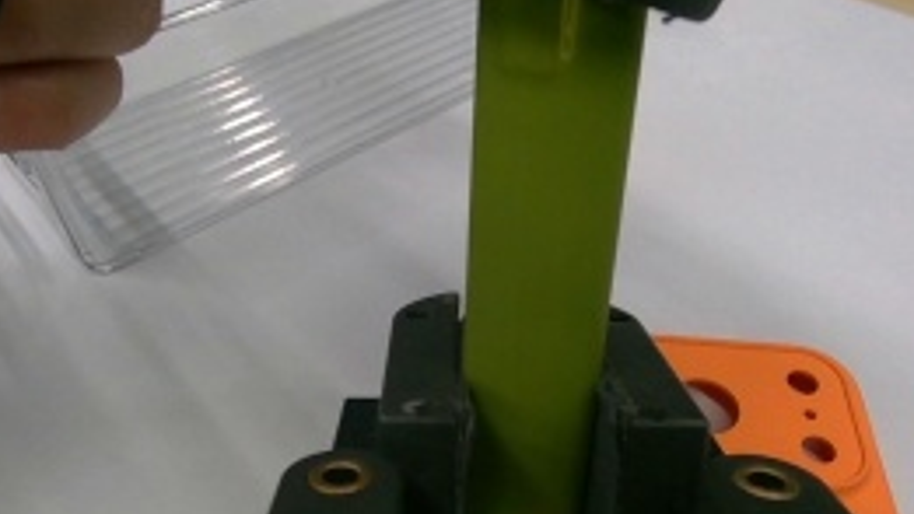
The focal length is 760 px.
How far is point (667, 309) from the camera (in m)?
0.230
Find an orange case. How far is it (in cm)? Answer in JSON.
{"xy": [786, 396], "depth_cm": 18.9}
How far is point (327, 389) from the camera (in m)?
0.214
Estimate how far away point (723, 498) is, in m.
0.065
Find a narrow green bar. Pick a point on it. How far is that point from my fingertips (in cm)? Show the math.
Where the fingertips would meet: pixel (494, 345), depth ≈ 11.2 cm
Narrow green bar: pixel (590, 75), depth ≈ 7.1 cm
Ahead = object depth − fingertip depth = 7.1 − 11.2 = -4.1 cm
Right of the fingertips ≈ 0.6 cm
Down from the fingertips ≈ -2.8 cm
Total distance = √(ahead² + right² + down²) = √((-4.1)² + 0.6² + (-2.8)²) = 5.0 cm
